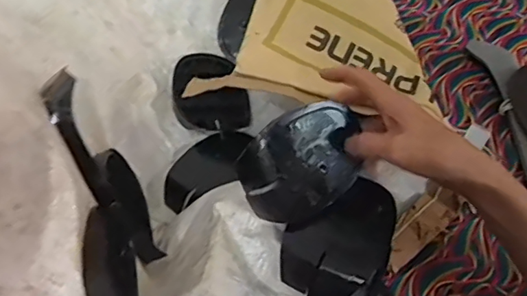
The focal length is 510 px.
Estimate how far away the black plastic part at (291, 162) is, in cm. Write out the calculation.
Opposite edges: (237, 164), (362, 164)
Real span ~ 11.6 cm
Span in pixels = 362 - 237 = 125 px
Depth = focal length * real span / span in pixels = 510 * 11.6 / 125 = 47.3 cm
